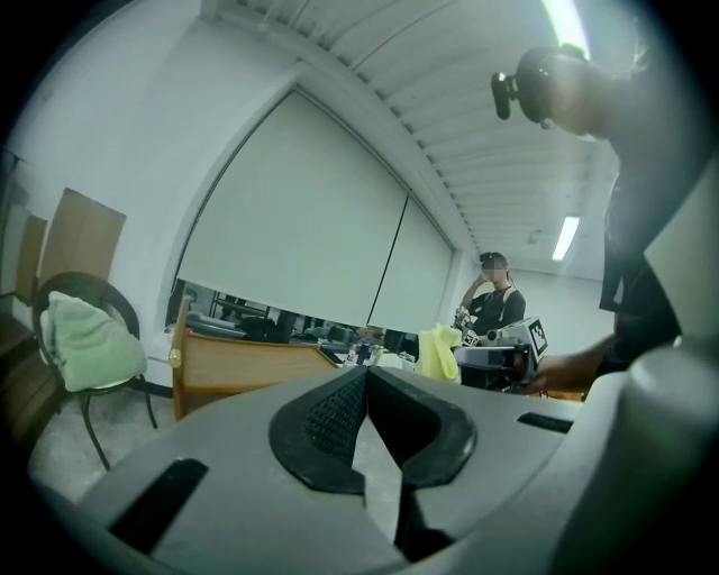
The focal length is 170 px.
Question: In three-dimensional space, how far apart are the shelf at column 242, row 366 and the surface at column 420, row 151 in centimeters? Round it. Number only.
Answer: 249

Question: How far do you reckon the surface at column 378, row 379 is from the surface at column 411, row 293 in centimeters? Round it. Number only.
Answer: 233

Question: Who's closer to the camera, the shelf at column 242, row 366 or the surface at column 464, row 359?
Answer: surface at column 464, row 359

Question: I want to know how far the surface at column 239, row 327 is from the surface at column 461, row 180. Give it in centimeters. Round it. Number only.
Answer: 306

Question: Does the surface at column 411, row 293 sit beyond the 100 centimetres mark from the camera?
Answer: Yes.

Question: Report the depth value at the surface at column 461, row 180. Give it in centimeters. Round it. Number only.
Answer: 187

